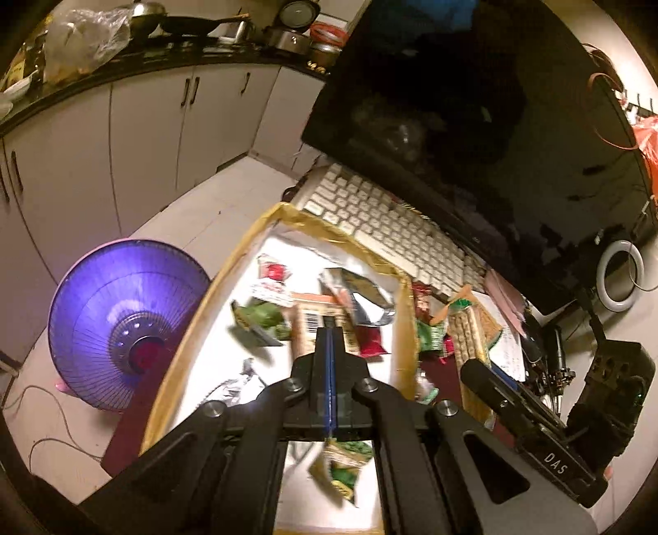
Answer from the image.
The depth of point (240, 313) is 18.1 centimeters.
Seen from the camera, point (277, 237) lies at a depth of 28.5 centimeters.
The picture puts point (316, 478) at a depth of 14.8 centimeters.
Between point (323, 217) and point (408, 334), the one lying at greater depth is point (323, 217).
Measured from the camera, point (136, 248) is 35.7 centimeters away.
The distance from the camera to point (238, 136) is 130.5 centimeters.
Measured point to point, point (136, 248) and point (277, 237) are 29.2 centimeters apart.
